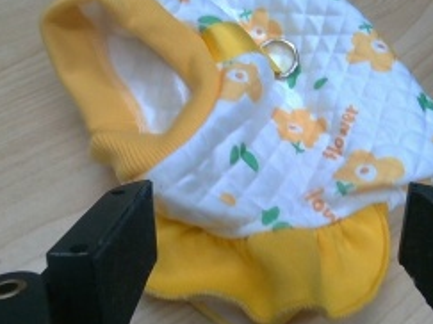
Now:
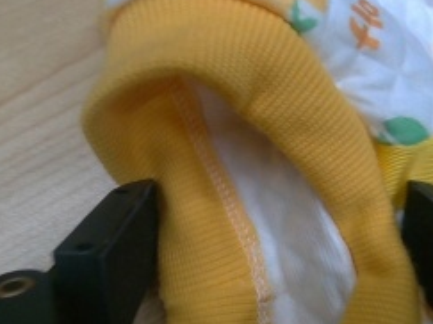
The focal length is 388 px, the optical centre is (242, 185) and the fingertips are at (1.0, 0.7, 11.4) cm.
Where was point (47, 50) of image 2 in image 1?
[30, 44]
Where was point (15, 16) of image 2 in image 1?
[11, 30]
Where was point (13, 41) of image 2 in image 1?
[10, 41]
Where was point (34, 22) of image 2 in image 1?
[22, 32]
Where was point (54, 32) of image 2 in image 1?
[34, 36]
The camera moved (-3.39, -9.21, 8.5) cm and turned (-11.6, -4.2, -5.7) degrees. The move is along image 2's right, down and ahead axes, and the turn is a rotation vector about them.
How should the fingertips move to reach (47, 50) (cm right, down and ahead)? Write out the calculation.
Match in image 1: (30, 44)
Lens distortion: small
Without the rotation = (30, 44) rotated by (11.6, 4.2, 5.7) degrees = (65, -67)
Shift in y = -67 - 50 = -117 px
Pixels from centre = -67 - 185 = -252 px
Depth = (focal length · move down - pixels from centre · move ahead) / shift = (388 · (-9.21) - (-252) · 8.5) / (-117) = (-3573.48 - (-2142)) / (-117) = -1431.48 / (-117) = 12.2 cm
Right of the camera = (x - centre x) · depth / focal length = (47 - 242) · 12.2 / 388 = -6.1 cm
Down from the camera = (y - centre y) · depth / focal length = (50 - 185) · 12.2 / 388 = -4.2 cm
From the fingertips = (right, down, depth) - fingertips = (-6.1, -4.2, 12.2) - (1.0, 0.7, 11.4) = (-7.1, -4.9, 0.8) cm
Between the fingers? no
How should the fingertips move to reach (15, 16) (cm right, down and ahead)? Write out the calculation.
Match in image 1: (11, 30)
Lens distortion: small
Without the rotation = (11, 30) rotated by (11.6, 4.2, 5.7) degrees = (46, -85)
Shift in y = -85 - 16 = -101 px
Pixels from centre = -85 - 185 = -270 px
Depth = (focal length · move down - pixels from centre · move ahead) / shift = (388 · (-9.21) - (-270) · 8.5) / (-101) = (-3573.48 - (-2295)) / (-101) = -1278.48 / (-101) = 12.7 cm
Right of the camera = (x - centre x) · depth / focal length = (15 - 242) · 12.7 / 388 = -7.4 cm
Down from the camera = (y - centre y) · depth / focal length = (16 - 185) · 12.7 / 388 = -5.5 cm
From the fingertips = (right, down, depth) - fingertips = (-7.4, -5.5, 12.7) - (1.0, 0.7, 11.4) = (-8.4, -6.2, 1.3) cm
Between the fingers? no
